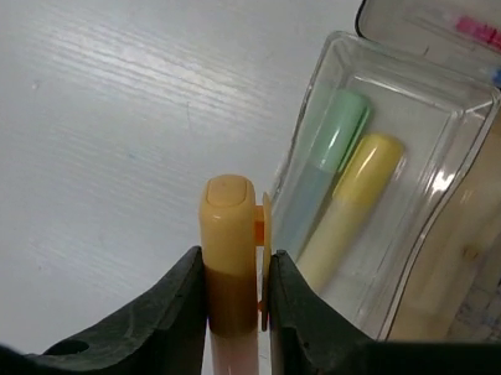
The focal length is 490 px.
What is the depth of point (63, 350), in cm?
7.3
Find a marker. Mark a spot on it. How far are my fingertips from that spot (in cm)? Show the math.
Where the fingertips would meet: at (238, 259), depth ~ 14.9 cm
Marker: at (368, 170), depth ~ 26.6 cm
Ahead = object depth - fingertip depth = 26.6 - 14.9 = 11.7 cm
Right of the fingertips ~ 6.7 cm
Down from the fingertips ~ -3.4 cm
Distance = sqrt(ahead**2 + right**2 + down**2) = sqrt(11.7**2 + 6.7**2 + (-3.4)**2) = 13.9 cm
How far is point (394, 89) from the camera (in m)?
0.277
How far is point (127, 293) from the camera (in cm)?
32.6
